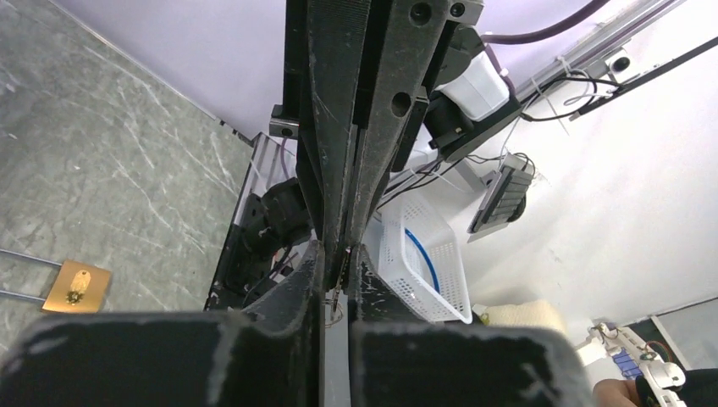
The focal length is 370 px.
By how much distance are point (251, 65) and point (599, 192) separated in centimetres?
118.7

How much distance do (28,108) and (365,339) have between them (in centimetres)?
60.0

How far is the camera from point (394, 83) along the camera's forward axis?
0.462 feet

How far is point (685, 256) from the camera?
159.5cm

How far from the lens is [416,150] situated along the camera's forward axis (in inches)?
19.32

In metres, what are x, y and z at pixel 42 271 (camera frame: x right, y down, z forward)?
(-0.325, 0.068, 0.373)

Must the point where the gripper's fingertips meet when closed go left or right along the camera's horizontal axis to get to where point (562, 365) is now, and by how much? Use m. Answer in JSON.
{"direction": "right", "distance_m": 0.024}

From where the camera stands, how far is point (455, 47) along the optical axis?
0.257 metres

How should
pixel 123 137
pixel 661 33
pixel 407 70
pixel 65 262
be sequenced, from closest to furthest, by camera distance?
pixel 407 70 < pixel 65 262 < pixel 123 137 < pixel 661 33

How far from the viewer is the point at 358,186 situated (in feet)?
0.481

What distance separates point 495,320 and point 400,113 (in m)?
1.640

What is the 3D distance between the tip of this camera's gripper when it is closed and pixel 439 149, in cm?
38.3

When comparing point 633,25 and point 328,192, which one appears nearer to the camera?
point 328,192

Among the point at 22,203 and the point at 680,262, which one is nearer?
the point at 22,203

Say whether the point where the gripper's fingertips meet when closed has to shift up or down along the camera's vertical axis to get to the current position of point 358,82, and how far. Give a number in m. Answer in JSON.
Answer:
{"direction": "up", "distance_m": 0.066}

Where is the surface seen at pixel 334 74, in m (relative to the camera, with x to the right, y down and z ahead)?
(-0.009, -0.049, 0.138)

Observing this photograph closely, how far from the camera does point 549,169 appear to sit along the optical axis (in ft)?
3.730

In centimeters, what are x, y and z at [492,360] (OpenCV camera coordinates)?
(1.2, 1.4, 3.2)

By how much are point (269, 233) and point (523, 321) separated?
136.0 centimetres

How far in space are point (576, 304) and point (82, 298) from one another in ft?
6.895

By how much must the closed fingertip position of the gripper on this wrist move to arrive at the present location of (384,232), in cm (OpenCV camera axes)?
(7.3, 5.0, 76.7)

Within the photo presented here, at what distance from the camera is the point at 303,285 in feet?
0.315

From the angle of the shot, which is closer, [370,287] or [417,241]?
[370,287]

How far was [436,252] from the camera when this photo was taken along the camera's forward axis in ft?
3.547

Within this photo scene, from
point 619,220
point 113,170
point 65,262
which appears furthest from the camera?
point 619,220

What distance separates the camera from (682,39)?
0.766 m

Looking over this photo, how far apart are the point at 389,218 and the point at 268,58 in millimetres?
464
